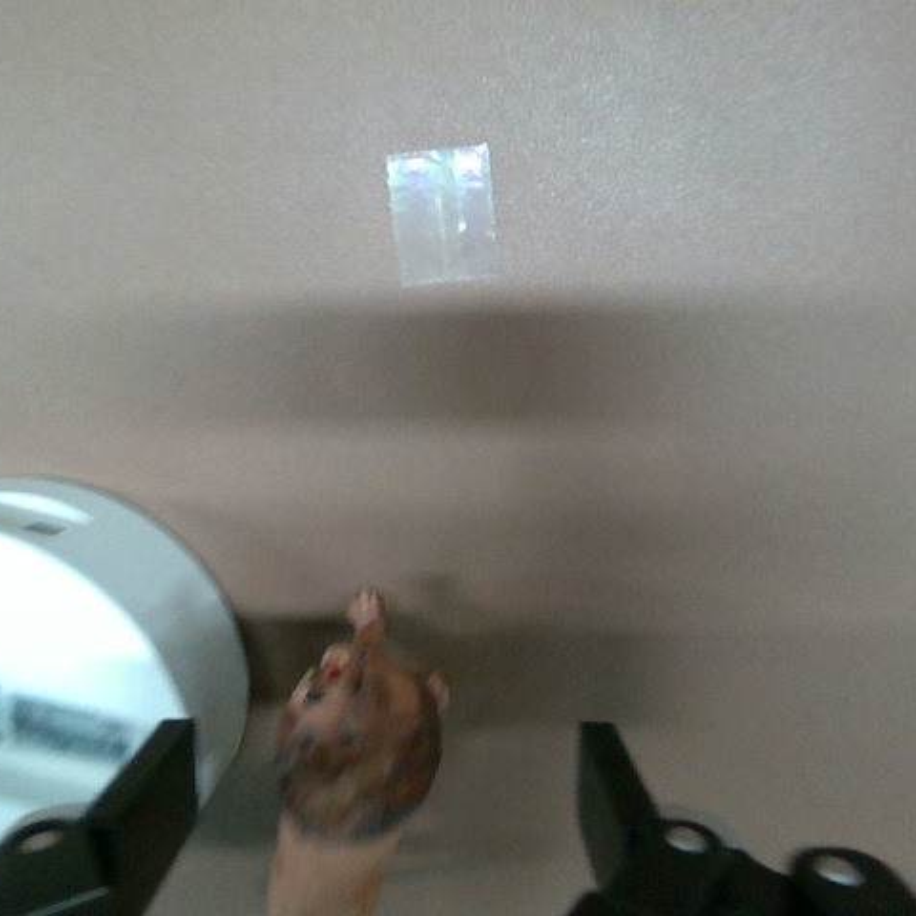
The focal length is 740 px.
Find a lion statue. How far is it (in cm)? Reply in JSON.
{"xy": [361, 766], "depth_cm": 14.4}
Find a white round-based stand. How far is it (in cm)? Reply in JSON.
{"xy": [20, 659], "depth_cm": 18.7}
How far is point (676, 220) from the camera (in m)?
0.172
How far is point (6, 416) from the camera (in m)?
0.207
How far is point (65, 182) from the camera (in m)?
0.187
